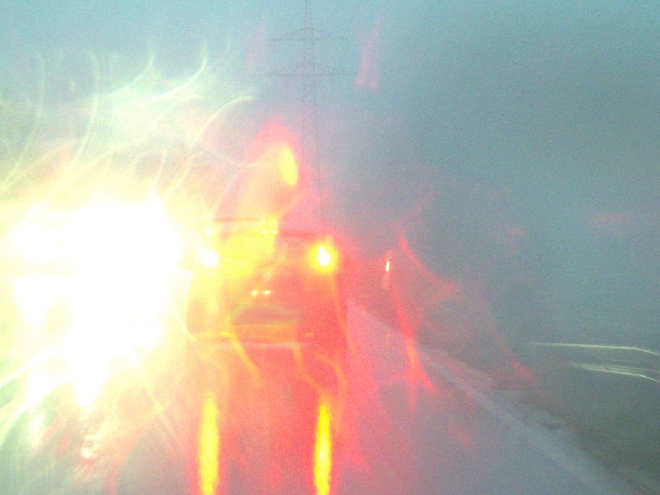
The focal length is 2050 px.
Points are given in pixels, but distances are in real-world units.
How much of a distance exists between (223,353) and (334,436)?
1.34 metres

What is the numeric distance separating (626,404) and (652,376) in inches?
46.0

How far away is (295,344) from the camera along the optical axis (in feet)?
65.5

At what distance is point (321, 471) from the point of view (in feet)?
65.2

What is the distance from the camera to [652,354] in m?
16.2

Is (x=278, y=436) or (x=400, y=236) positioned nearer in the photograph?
(x=278, y=436)

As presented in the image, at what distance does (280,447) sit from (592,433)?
6.27 metres

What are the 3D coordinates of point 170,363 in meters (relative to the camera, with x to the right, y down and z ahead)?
(-1.56, 1.13, 19.95)

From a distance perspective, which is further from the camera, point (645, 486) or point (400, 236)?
point (400, 236)

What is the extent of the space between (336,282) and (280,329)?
0.72m

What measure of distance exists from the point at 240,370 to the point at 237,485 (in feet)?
3.64

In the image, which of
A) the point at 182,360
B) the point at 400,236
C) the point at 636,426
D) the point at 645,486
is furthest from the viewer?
the point at 400,236

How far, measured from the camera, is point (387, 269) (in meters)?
38.4

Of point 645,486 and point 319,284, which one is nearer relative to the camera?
point 645,486

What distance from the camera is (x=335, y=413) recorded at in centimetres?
2012

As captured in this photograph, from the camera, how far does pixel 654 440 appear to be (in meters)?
13.0

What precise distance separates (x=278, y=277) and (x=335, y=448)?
1.74 m

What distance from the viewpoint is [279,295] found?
20028 mm

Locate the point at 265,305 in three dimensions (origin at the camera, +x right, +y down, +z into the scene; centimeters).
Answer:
(-63, 56, 1994)

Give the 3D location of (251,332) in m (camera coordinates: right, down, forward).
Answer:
(-0.76, 0.83, 19.97)

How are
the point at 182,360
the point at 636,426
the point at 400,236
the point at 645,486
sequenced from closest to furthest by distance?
the point at 645,486
the point at 636,426
the point at 182,360
the point at 400,236

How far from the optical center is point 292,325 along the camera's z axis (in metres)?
20.0

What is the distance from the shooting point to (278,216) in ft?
66.8
